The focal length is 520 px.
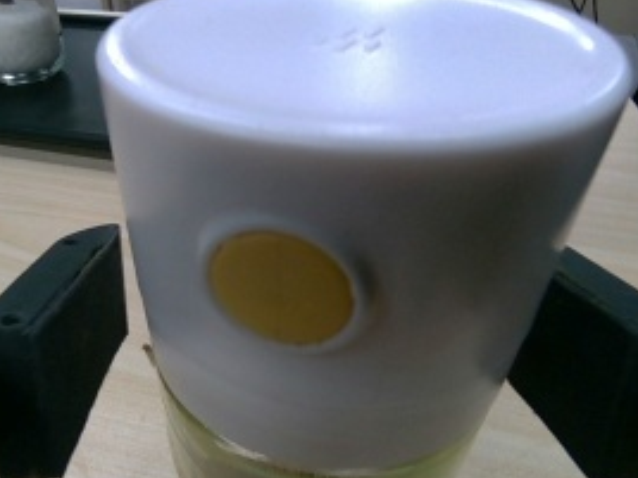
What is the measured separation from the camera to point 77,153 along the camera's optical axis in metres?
0.282

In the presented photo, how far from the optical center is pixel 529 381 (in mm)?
88

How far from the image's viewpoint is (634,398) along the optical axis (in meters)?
0.071

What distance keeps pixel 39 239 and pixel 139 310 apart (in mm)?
70

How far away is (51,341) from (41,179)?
231mm

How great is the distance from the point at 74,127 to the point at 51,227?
85 mm

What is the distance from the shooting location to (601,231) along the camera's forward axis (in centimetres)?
25.7

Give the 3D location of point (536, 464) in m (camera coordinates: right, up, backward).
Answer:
(0.064, -0.068, -0.166)

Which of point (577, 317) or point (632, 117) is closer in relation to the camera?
point (577, 317)

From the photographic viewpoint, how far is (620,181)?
0.293m

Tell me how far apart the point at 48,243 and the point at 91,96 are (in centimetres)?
14.0

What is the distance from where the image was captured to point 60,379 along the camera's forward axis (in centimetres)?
6.7

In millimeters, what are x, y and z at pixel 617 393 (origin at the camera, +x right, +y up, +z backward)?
(38, -20, -72)

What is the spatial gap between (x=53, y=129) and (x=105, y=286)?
231mm

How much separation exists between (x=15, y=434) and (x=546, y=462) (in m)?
0.154

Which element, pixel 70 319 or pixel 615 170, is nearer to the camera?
pixel 70 319

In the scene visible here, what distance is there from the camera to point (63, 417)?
68 millimetres

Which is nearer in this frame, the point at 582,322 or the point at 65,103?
the point at 582,322

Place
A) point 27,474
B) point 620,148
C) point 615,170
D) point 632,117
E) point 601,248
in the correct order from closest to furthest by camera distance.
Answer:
point 27,474 → point 601,248 → point 615,170 → point 620,148 → point 632,117

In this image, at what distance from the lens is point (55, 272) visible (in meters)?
0.073

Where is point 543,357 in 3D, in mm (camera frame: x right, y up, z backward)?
(34, -18, -84)

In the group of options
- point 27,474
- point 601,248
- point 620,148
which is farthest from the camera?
point 620,148

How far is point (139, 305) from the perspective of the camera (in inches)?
7.75
